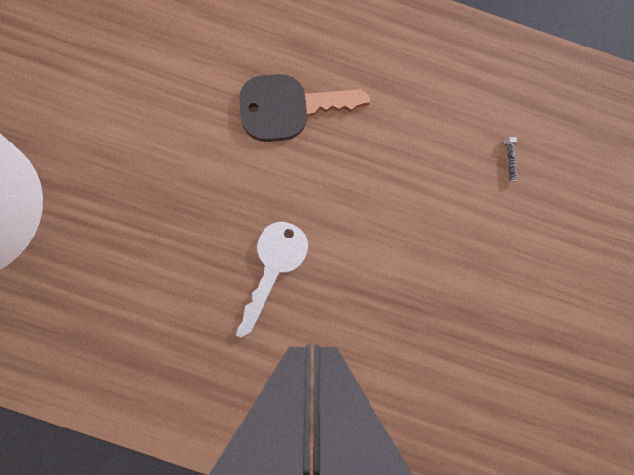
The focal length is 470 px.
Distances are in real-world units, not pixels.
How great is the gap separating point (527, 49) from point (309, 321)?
0.481 feet

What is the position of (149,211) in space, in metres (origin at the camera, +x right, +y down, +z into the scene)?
(-0.064, -0.010, 0.180)

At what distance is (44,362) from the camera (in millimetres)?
169

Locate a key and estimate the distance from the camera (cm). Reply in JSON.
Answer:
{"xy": [275, 262], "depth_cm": 17.6}

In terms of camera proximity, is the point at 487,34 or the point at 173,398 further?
the point at 487,34

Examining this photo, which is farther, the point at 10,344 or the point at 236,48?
the point at 236,48

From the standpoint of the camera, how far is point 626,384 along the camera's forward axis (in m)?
0.181

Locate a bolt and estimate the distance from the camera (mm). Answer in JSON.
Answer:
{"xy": [511, 156], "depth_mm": 189}

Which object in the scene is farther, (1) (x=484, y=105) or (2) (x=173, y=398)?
(1) (x=484, y=105)

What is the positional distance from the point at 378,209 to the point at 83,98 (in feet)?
0.408

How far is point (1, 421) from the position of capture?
166 millimetres

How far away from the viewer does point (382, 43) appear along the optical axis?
7.74 inches

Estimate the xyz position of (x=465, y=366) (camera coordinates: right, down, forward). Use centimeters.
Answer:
(5.6, 4.9, 17.8)

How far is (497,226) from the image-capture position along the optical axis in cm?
18.7

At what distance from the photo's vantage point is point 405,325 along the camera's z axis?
0.179m

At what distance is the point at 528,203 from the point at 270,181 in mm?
104

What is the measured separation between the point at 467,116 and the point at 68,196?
0.528 feet

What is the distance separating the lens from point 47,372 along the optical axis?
169 millimetres

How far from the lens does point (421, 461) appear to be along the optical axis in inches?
6.77
